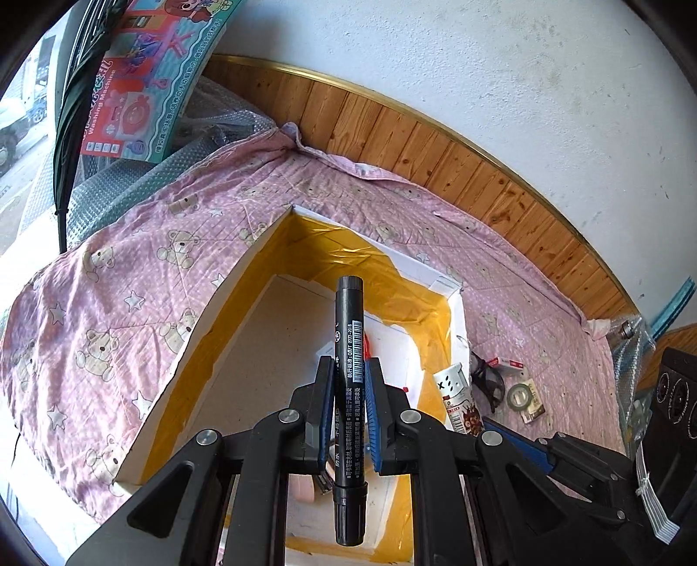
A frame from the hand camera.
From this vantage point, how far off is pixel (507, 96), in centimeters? 40.8 cm
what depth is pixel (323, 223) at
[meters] 0.288 m
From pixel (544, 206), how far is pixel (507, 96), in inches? 12.1 in
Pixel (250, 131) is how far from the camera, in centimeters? 47.4 cm
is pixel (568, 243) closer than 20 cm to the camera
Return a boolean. false
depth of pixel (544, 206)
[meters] 0.552 m
